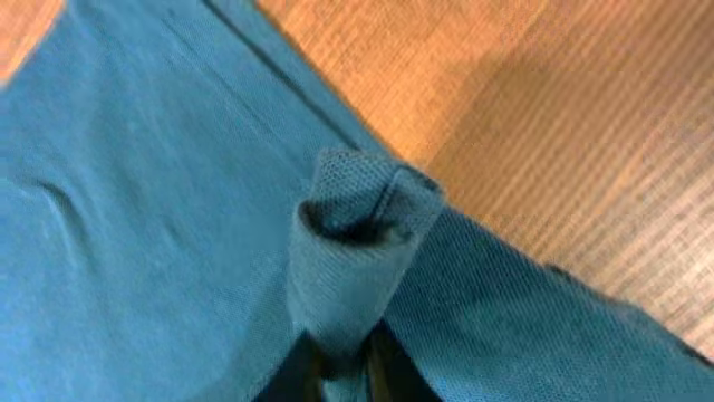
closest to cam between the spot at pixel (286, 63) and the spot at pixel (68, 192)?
the spot at pixel (286, 63)
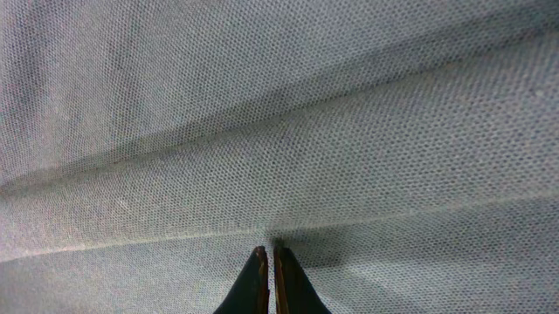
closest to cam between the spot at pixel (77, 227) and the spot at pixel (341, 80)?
the spot at pixel (341, 80)
